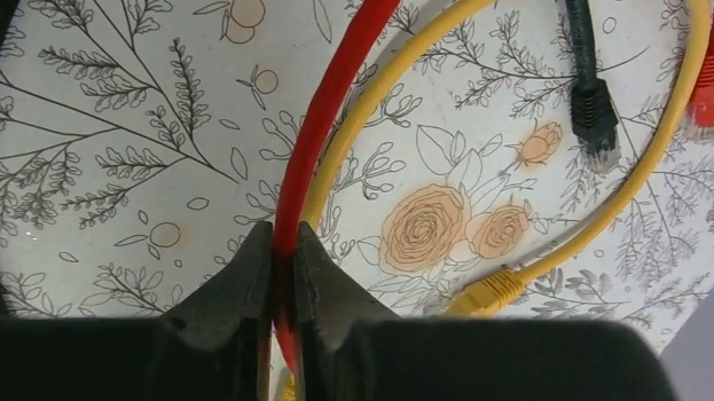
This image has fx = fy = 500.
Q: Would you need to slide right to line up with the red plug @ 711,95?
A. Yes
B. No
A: A. Yes
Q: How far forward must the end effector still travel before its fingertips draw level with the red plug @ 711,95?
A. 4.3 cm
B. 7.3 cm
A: B. 7.3 cm
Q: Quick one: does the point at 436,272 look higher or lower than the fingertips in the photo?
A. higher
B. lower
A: B. lower
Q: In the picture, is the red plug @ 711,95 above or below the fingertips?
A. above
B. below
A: A. above
